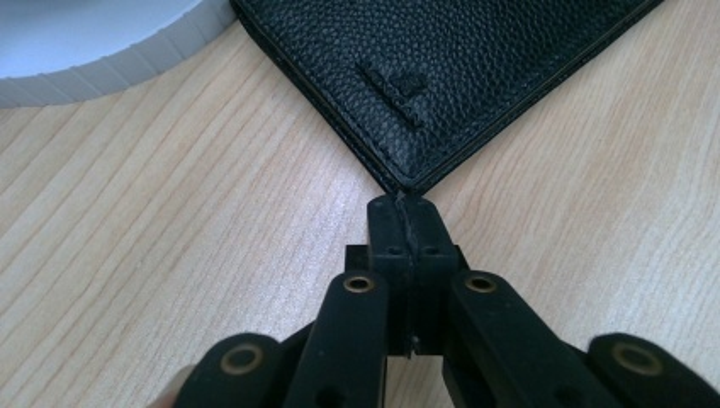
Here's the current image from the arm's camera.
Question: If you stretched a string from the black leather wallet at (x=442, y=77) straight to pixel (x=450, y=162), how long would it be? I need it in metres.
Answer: ~0.026 m

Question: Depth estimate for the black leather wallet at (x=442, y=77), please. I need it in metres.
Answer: ~0.112 m

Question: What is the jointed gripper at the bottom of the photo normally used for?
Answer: Grasping and holding objects

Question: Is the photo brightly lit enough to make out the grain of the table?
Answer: Yes, bright enough

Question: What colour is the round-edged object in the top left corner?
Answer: It is white, with a slightly bluish-grey tint.

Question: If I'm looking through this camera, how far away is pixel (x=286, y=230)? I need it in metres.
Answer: ~0.115 m

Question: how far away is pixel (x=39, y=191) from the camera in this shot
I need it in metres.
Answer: ~0.121 m

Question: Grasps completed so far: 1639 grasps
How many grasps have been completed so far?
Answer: So far, 1639 grasps have been completed.

